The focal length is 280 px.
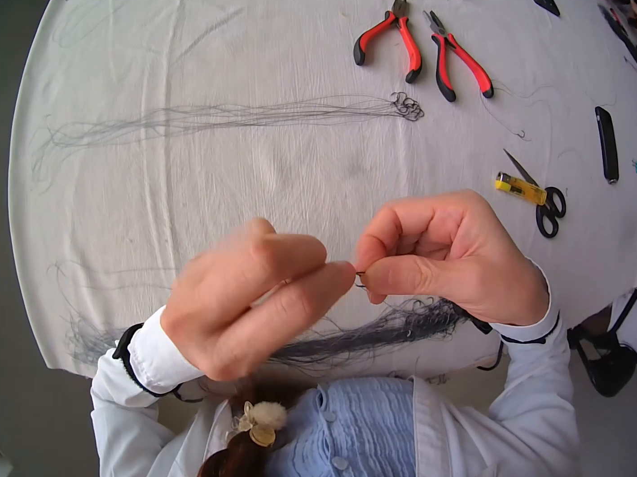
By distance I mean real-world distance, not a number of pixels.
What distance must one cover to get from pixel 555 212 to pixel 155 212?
473 mm

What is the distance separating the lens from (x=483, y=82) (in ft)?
0.768

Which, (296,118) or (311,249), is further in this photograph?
(296,118)

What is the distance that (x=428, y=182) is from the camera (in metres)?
0.251

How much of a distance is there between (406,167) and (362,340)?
7.03 inches

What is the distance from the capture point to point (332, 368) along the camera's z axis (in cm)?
27.0

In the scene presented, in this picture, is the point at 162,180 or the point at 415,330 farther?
the point at 415,330

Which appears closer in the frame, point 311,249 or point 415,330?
point 311,249

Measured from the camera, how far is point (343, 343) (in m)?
0.268

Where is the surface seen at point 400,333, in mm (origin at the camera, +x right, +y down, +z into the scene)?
(84, 98, 264)

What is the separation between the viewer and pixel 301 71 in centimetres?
22.9

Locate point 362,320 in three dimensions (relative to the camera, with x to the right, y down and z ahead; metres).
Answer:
(0.044, 0.083, 0.269)

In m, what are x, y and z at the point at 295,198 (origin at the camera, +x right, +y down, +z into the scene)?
(-0.020, -0.036, 0.247)

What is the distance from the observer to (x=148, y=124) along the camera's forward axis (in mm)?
225

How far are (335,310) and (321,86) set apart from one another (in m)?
0.217

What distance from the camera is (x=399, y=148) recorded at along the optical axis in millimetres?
245

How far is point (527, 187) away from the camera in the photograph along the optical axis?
0.828 ft

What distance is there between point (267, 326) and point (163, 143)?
9.17 inches

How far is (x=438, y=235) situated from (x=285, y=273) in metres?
0.084

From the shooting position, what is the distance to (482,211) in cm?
11.8

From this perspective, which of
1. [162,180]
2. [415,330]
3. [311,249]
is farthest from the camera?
[415,330]

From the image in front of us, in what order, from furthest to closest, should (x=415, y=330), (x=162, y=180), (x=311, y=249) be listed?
(x=415, y=330) → (x=162, y=180) → (x=311, y=249)

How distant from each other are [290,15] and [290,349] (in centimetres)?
35.1
